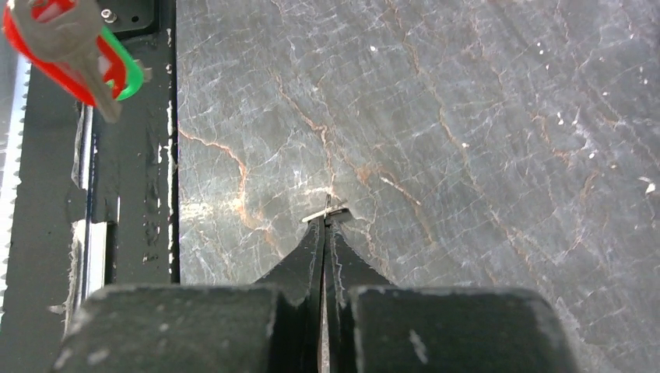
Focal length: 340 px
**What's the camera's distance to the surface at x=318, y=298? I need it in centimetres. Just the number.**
6.6

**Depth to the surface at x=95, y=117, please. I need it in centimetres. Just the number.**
25.9

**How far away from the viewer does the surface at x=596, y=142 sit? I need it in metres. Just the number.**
0.241

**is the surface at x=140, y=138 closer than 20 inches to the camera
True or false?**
true

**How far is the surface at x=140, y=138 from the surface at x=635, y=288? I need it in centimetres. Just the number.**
35.8

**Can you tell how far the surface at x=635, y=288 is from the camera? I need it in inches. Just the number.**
8.4

